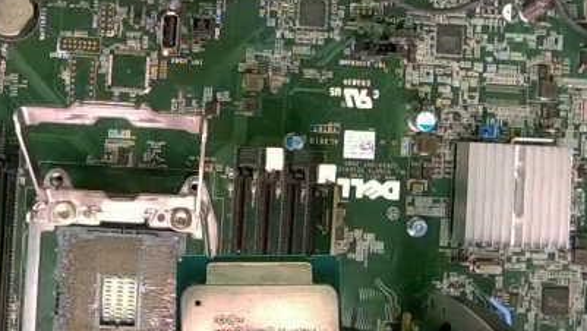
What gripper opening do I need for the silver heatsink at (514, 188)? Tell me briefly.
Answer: Something like 4.6 centimetres.
